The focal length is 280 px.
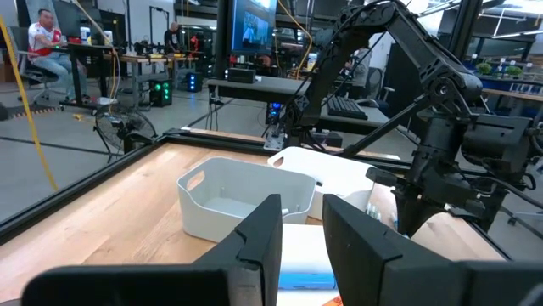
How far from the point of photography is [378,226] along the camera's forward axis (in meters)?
0.076

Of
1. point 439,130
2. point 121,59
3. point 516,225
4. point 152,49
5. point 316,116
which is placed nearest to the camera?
point 439,130

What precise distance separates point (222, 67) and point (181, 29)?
383.6 centimetres

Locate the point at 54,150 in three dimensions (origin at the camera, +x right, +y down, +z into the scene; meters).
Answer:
(-2.037, -0.053, 2.527)

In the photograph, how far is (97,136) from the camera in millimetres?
2970

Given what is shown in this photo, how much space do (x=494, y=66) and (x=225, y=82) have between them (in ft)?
13.818

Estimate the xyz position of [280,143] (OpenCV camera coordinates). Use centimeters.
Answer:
(1.9, -3.6, 80.6)

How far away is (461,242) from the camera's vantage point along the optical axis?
0.474m

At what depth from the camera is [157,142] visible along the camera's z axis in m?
0.726

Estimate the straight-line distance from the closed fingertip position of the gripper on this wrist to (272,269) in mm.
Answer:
39

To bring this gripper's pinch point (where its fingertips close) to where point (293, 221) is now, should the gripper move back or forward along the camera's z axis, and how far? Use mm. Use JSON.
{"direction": "forward", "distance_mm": 265}

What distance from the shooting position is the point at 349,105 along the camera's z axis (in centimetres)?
125.3

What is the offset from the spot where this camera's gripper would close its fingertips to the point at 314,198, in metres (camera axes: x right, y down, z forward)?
(0.059, 0.054, 0.359)

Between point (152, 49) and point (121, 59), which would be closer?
point (121, 59)

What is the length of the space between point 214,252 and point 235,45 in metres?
1.141

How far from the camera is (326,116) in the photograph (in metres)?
1.102

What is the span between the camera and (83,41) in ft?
11.526

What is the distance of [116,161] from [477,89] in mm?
668

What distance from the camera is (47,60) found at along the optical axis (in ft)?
11.161

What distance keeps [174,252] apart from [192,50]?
4.653m

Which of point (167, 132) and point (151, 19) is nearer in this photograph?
point (167, 132)

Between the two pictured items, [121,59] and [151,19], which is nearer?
[121,59]

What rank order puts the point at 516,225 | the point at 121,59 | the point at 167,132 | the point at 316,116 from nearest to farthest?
1. the point at 316,116
2. the point at 167,132
3. the point at 516,225
4. the point at 121,59

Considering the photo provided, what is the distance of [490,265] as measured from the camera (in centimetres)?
3.5

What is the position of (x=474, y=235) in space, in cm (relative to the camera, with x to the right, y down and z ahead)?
(36.7, 14.6, 49.6)

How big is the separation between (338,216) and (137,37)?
4924 millimetres

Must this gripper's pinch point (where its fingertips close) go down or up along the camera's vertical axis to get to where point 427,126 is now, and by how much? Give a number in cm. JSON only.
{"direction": "up", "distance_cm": 6.4}
